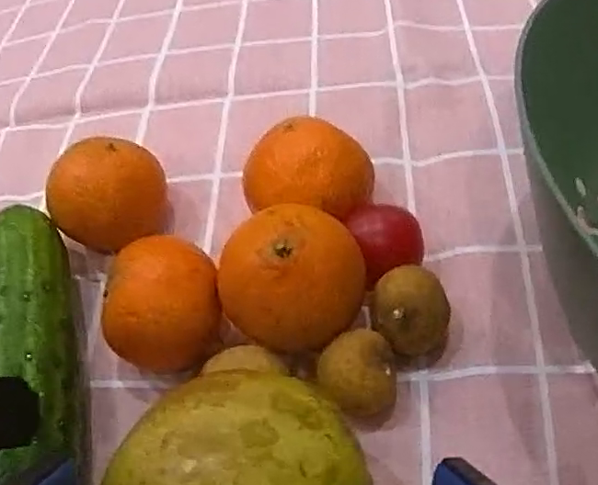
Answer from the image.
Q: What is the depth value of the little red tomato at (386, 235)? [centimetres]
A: roughly 22.3 centimetres
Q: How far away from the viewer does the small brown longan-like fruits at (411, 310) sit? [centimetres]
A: roughly 20.5 centimetres
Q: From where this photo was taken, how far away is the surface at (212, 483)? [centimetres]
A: roughly 13.8 centimetres
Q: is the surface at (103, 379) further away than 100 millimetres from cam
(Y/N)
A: Y
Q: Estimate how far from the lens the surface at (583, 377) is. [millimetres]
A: roughly 204 millimetres
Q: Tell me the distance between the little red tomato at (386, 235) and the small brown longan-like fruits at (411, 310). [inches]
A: roughly 1.1 inches
